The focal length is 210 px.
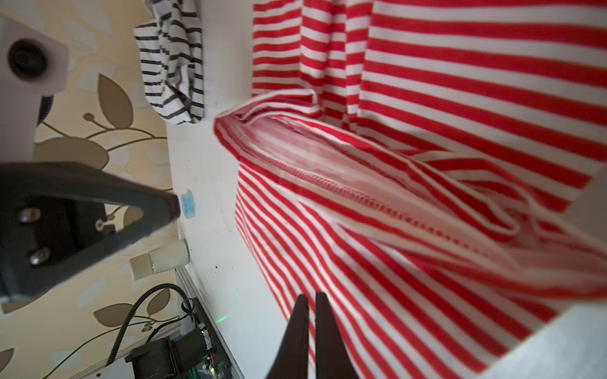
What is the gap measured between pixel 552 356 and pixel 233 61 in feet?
1.01

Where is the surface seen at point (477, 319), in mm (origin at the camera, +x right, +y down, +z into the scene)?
(63, 48, 80)

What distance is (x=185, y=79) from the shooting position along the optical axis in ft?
0.94

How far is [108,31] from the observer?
465 mm

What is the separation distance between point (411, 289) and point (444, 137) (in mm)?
66

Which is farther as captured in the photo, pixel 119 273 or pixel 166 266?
pixel 119 273

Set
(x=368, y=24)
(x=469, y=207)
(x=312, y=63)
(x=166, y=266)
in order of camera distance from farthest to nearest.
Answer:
(x=166, y=266), (x=312, y=63), (x=368, y=24), (x=469, y=207)

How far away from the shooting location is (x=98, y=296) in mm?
582

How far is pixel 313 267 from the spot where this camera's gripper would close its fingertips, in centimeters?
4.8

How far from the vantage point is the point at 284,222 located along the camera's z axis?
0.527 ft

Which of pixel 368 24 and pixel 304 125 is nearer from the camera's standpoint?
pixel 368 24

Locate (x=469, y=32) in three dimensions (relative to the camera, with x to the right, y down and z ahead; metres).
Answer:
(0.064, -0.058, 0.085)

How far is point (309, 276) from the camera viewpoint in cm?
14.6

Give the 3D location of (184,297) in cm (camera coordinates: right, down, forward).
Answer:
(-32.7, 27.4, 54.9)

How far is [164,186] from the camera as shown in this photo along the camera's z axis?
621 mm

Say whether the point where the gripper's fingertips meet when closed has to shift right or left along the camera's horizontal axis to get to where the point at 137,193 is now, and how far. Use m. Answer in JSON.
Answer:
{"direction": "left", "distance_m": 0.103}

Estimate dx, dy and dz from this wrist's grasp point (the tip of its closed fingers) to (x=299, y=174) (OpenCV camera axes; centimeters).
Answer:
(-0.6, -5.6, 3.7)

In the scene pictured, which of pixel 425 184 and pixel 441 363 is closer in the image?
pixel 441 363

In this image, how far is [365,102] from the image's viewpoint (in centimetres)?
11.7

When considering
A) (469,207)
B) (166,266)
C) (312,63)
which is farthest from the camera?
(166,266)

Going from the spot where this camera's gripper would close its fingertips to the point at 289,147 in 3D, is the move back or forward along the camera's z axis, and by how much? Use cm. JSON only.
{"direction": "forward", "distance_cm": 5.1}

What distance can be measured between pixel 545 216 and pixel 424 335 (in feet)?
0.18

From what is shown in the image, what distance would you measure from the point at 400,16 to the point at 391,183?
0.240 feet

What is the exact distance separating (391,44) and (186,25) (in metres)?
0.30

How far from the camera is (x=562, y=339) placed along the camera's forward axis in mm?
86

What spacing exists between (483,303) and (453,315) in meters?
0.01

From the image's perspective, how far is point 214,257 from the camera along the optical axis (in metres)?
0.40
